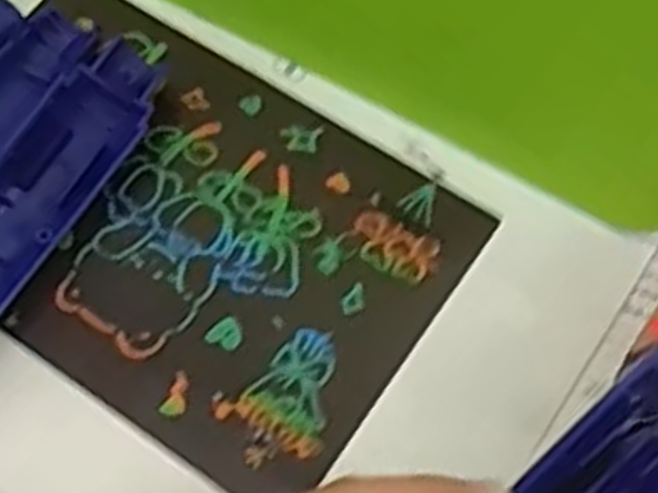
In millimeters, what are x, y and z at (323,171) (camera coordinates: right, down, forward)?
(-2, -29, 432)

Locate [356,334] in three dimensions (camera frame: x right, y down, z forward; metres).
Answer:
(0.010, 0.032, 0.404)

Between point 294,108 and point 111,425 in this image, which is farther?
point 294,108

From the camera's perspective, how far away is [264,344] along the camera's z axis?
402 millimetres

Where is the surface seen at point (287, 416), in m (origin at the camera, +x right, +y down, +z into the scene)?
(-0.014, 0.059, 0.390)

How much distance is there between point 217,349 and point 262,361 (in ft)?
0.056

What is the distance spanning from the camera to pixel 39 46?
0.442 m

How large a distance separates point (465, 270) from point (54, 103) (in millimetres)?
168

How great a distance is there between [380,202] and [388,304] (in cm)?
4.2

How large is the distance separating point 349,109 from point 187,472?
0.514 feet

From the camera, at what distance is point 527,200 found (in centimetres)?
43.2

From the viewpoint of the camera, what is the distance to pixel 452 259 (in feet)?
1.374

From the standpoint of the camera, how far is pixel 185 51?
1.501ft

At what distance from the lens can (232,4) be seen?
599mm

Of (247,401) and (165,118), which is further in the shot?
(165,118)

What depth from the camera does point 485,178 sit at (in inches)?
17.09

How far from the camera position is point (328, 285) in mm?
414

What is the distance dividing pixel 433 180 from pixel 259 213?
2.72 inches

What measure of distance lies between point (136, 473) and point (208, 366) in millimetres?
45

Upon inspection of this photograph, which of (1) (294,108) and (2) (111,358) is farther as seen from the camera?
(1) (294,108)

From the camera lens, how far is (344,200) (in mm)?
427
